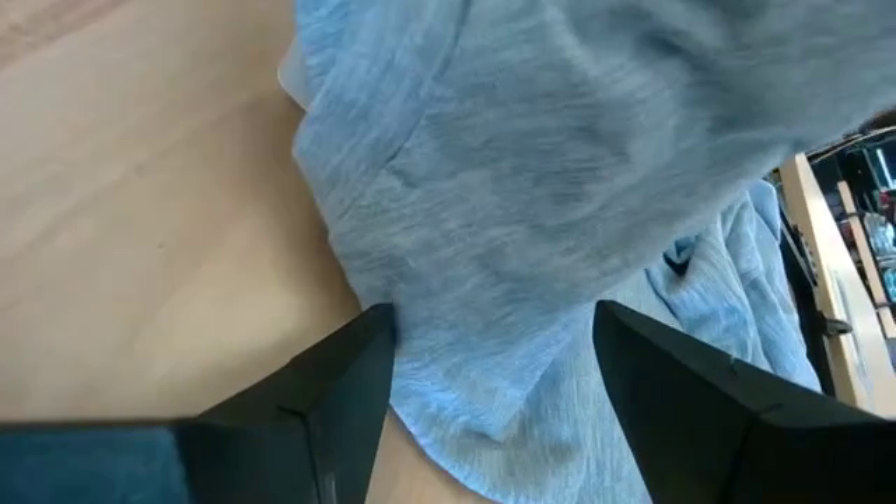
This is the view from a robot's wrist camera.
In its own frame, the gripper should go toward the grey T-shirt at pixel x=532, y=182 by 0.01 m to the right and 0.04 m up.
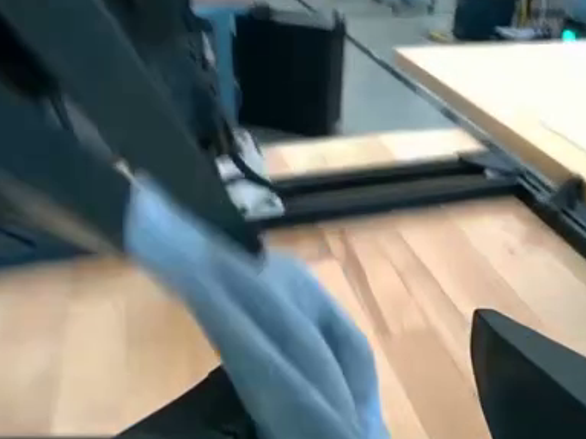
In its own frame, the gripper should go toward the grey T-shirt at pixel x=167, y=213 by 0.03 m to the left and 0.04 m up.
